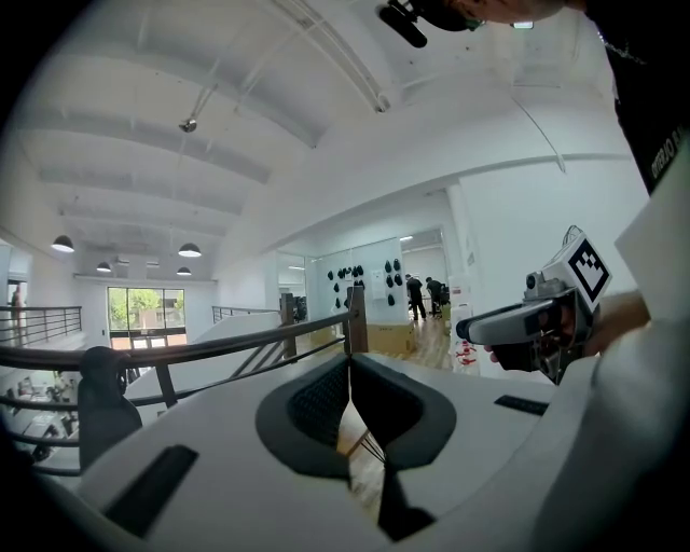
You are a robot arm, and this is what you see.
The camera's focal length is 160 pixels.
Please report the distance between the lens and the surface at (x=286, y=146).
A) 3.27 metres
B) 2.23 metres
B) 2.23 metres
Straight-line distance, the surface at (x=286, y=146) to the surface at (x=405, y=314)?
A) 3.86 metres
B) 1.92 metres
A) 3.86 metres
Depth reading at the surface at (x=439, y=251)?
A) 0.59 metres
B) 1.18 metres
C) 2.39 metres
D) 4.83 metres
D) 4.83 metres
